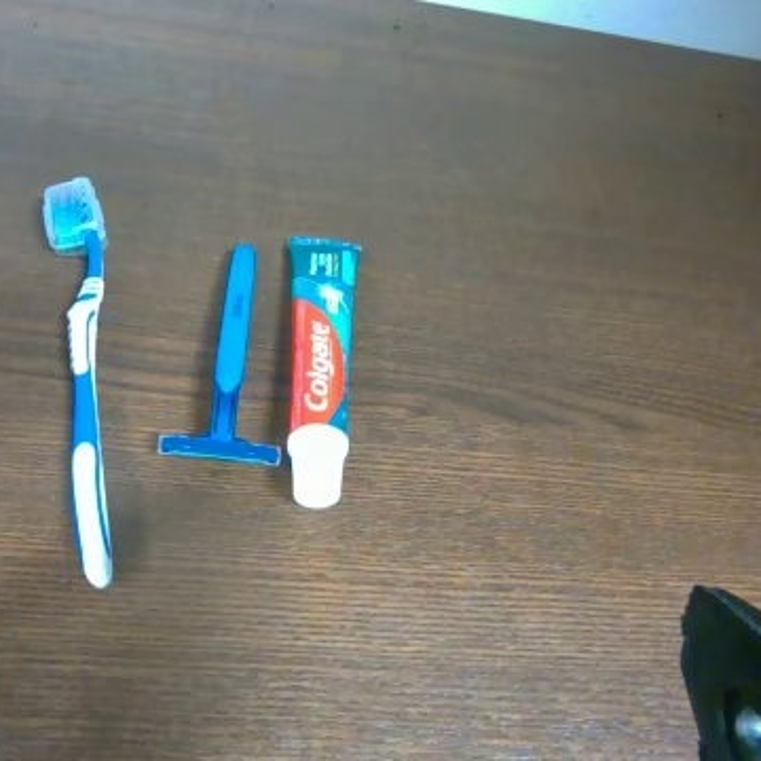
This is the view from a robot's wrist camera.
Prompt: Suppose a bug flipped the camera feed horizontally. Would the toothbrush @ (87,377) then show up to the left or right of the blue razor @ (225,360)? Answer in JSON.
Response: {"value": "right"}

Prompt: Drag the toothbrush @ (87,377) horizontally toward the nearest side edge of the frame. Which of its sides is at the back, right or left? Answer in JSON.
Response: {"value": "right"}

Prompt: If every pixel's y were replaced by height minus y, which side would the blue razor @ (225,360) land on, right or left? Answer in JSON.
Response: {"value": "left"}

